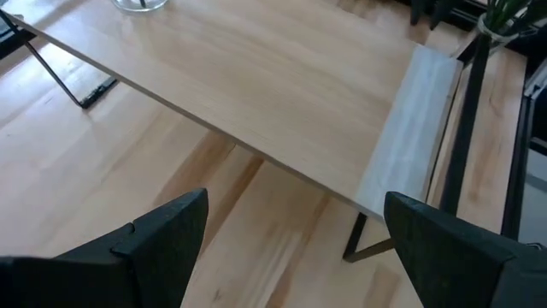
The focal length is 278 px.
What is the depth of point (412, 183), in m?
0.211
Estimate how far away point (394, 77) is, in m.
0.260
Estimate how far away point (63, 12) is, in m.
0.253
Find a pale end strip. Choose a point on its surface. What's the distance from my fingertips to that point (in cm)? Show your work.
Where the fingertips would meet: at (301, 204), depth ≈ 11.0 cm
Pale end strip: at (410, 128), depth ≈ 23.5 cm
Forward = object depth − fingertip depth = 23.5 − 11.0 = 12.5 cm
Right of the fingertips ≈ 10.5 cm
Down from the fingertips ≈ -4.3 cm
Distance = √(forward² + right² + down²) = √(12.5² + 10.5² + (-4.3)²) = 16.9 cm
